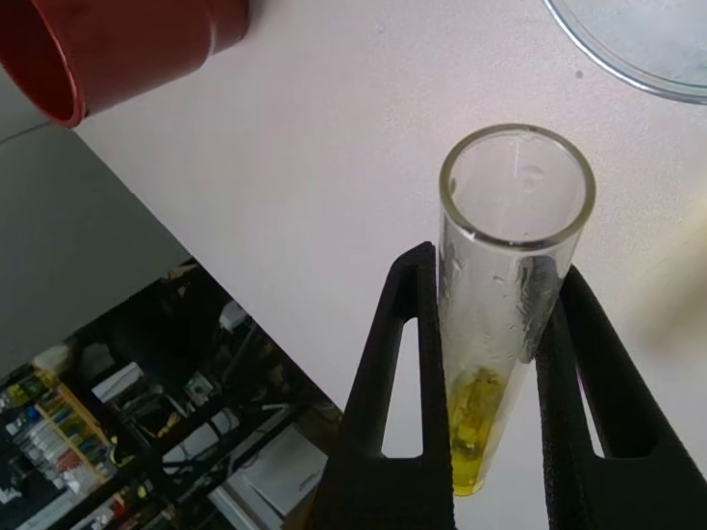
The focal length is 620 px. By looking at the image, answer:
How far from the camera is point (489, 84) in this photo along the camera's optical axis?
22.1 cm

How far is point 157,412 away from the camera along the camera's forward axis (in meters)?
2.48

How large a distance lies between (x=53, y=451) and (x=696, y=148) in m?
2.27

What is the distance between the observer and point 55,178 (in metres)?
0.66

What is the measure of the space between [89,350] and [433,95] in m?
2.37

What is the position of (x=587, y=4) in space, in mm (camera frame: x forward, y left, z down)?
(148, -58, -64)

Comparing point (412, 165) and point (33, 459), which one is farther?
point (33, 459)

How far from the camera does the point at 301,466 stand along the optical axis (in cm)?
269.6

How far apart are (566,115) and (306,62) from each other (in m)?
0.14

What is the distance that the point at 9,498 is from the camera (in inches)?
133.30

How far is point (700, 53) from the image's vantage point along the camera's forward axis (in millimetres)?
138

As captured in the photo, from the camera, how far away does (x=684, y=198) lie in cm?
18.6

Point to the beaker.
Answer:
[668, 53]

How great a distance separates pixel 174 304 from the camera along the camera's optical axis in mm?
1915

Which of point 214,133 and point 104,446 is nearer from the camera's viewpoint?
point 214,133

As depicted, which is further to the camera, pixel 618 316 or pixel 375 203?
pixel 375 203

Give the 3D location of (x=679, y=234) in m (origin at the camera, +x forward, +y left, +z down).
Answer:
(0.194, -0.108, -0.010)

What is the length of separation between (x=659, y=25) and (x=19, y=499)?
12.688ft
